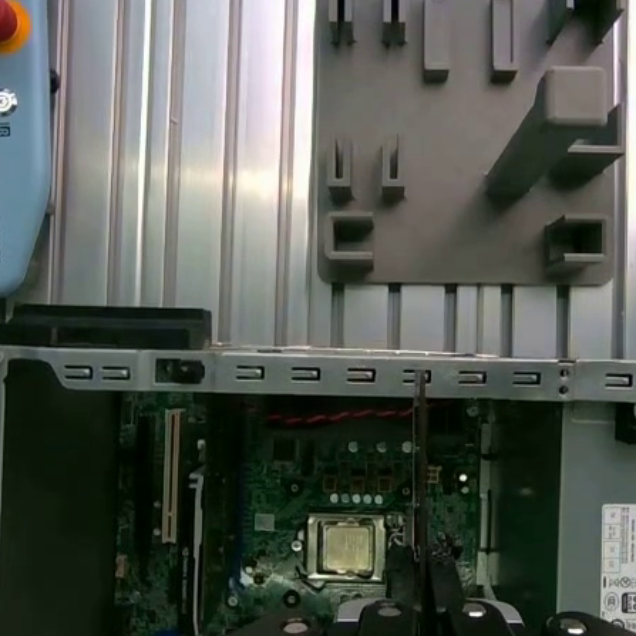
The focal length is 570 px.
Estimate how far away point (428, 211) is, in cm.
39.0
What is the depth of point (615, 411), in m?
0.238
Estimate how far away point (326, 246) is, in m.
0.355
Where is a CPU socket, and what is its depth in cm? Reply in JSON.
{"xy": [346, 544], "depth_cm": 37.3}
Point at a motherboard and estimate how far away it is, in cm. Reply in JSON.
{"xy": [261, 505], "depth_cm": 37.8}
